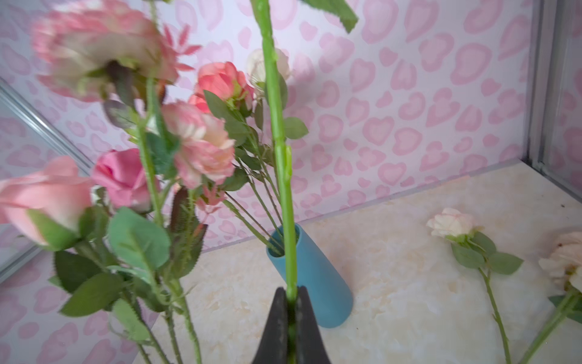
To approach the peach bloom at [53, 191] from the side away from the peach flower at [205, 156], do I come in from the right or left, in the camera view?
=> left
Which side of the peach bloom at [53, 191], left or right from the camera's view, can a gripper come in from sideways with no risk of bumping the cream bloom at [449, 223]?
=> left
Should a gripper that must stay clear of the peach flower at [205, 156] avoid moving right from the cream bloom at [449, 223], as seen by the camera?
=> no
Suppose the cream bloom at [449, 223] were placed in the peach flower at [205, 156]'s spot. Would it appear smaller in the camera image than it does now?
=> no
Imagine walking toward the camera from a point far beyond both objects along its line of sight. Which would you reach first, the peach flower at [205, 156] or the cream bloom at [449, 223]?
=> the cream bloom
